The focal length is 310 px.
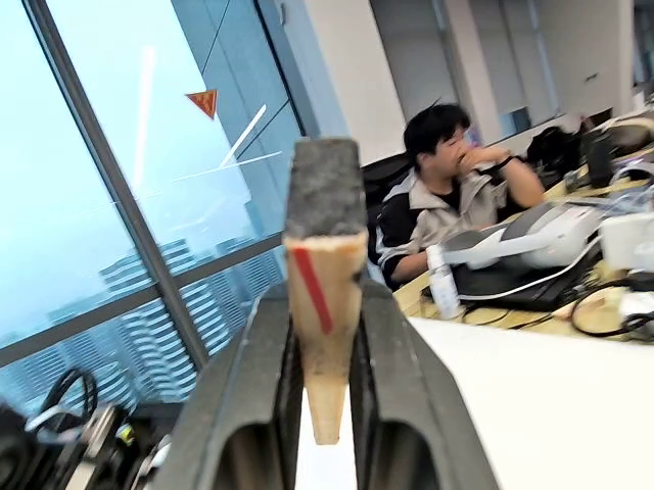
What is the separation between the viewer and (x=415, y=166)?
1.194 meters

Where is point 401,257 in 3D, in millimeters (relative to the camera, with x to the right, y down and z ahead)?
(275, -22, 1153)

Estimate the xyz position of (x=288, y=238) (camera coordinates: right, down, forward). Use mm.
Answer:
(-7, -5, 58)

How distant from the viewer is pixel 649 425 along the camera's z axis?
10.42 inches

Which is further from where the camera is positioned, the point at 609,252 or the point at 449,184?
the point at 449,184

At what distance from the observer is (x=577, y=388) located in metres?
0.334

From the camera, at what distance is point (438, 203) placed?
1.189 metres

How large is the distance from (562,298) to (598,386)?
0.689 feet

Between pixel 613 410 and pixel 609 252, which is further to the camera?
pixel 609 252

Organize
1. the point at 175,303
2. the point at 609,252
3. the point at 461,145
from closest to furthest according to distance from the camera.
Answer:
1. the point at 609,252
2. the point at 461,145
3. the point at 175,303

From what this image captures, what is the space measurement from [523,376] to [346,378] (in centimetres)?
39.6

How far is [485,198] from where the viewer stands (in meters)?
1.191

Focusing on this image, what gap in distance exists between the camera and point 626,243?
466mm

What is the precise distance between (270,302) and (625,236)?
1.998 ft

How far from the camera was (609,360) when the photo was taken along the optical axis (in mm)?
351

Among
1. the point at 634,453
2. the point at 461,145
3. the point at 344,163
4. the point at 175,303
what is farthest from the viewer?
the point at 175,303

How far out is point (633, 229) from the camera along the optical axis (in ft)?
1.496

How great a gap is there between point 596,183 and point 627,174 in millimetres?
109

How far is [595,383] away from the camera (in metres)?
0.331

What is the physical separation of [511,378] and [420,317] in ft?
0.882

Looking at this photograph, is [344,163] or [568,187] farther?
[568,187]

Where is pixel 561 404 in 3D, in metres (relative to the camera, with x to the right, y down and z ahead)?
(0.244, 0.147, 0.323)

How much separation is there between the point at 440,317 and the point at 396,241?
0.605 m
